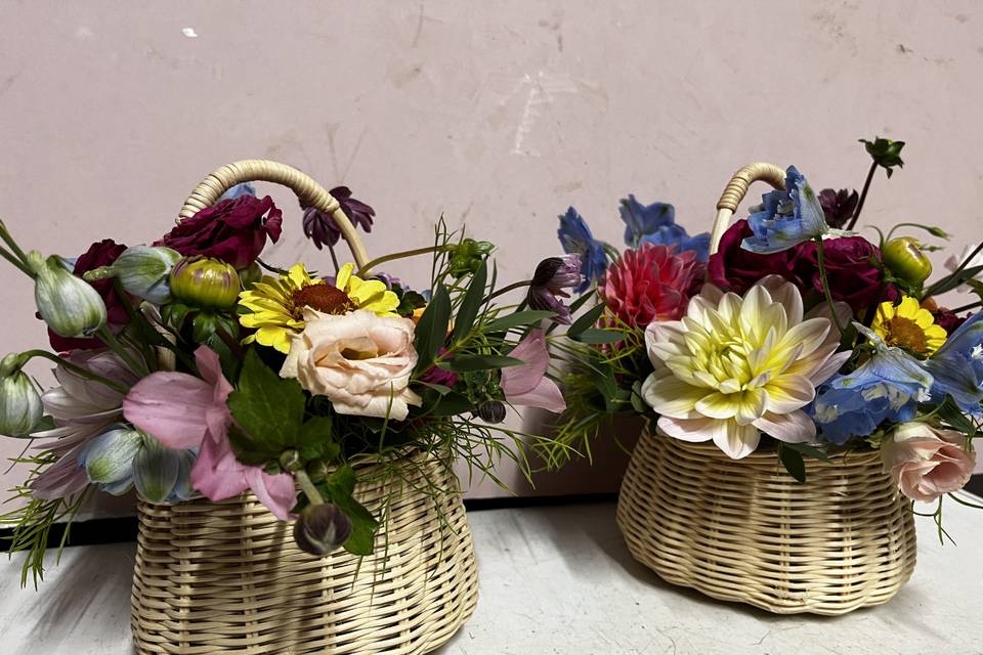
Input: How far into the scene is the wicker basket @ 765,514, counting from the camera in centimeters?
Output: Around 63.4 cm.
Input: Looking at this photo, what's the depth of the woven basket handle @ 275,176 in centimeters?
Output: The camera is 58.9 cm from the woven basket handle @ 275,176.
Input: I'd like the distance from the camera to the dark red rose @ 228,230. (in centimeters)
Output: Maybe 50.2 cm.
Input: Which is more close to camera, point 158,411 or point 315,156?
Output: Point 158,411 is closest.
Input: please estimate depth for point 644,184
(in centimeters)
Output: That's 83.8 cm.
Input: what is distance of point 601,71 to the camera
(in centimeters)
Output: About 81.2 cm.
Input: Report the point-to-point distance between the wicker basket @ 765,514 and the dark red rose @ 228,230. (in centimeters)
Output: Just about 37.2 cm.
